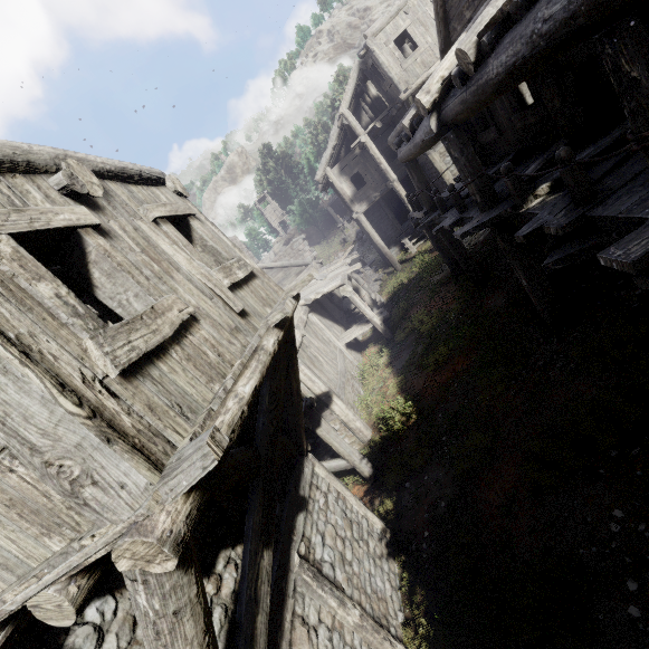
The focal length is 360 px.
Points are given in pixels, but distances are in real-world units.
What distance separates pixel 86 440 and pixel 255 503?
2.89 metres

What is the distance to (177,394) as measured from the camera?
109 inches

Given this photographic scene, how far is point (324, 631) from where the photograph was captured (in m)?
5.12

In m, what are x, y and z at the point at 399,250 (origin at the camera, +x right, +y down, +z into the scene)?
(5.23, -5.18, 25.14)

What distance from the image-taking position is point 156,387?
2.65 m

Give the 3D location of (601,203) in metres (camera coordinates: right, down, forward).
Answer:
(3.52, -1.53, 4.60)

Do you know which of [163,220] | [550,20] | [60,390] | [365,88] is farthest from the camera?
[365,88]

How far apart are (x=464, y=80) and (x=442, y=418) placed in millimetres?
7426

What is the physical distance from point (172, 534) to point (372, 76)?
21323 millimetres

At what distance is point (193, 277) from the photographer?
4262 mm

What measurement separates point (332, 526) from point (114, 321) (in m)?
5.54

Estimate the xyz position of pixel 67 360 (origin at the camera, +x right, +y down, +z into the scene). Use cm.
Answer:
(-161, 22, 221)

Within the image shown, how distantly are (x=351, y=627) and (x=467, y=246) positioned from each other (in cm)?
1546

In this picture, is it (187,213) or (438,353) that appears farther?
(438,353)

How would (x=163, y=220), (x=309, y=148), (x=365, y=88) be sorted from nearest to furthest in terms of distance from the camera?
(x=163, y=220) → (x=365, y=88) → (x=309, y=148)

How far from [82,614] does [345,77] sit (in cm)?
6343

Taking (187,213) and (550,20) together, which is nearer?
(550,20)

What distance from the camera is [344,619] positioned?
5515 mm

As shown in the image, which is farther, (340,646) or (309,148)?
(309,148)

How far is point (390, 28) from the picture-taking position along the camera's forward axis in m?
15.6

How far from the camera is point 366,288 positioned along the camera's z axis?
20.7 metres

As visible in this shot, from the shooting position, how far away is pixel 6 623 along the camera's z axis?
2.56 metres

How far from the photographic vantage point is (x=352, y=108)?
22.5 metres
